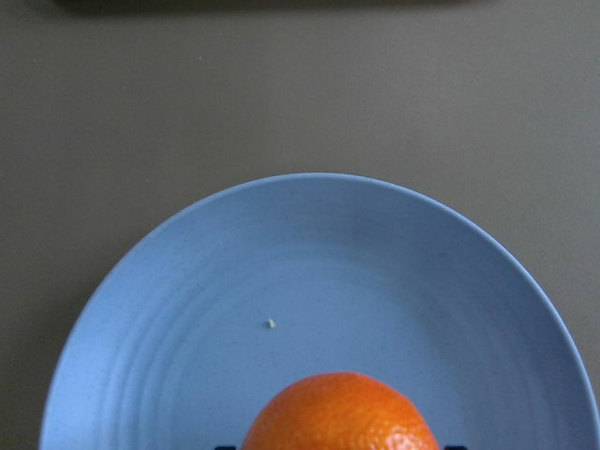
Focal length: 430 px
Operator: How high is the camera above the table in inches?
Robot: ~8.7 inches.
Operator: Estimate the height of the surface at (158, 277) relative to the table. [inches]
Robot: ~0.8 inches.
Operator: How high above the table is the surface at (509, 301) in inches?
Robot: ~1.0 inches.
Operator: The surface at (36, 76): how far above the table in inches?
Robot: ~0.0 inches.
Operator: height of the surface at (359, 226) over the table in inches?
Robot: ~0.7 inches.
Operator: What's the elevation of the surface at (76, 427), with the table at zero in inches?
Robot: ~1.0 inches.
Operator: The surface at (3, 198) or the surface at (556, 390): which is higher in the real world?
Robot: The surface at (556, 390).
